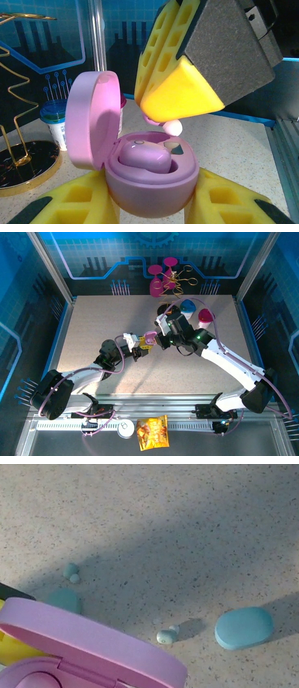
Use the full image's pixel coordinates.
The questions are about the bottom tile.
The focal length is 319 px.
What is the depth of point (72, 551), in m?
0.426
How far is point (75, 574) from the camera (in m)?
0.400
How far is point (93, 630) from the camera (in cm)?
7.9
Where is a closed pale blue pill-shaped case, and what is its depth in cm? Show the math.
Pixel: (244, 627)
Endpoints: (214, 633), (273, 622)
Span in the image = √((273 - 214)² + (633 - 622)²) = 60 px
Actual span ≈ 6.1 cm
Distance from the camera = focal length × actual span / span in the image = 319 × 6.1 / 60 = 32.4 cm
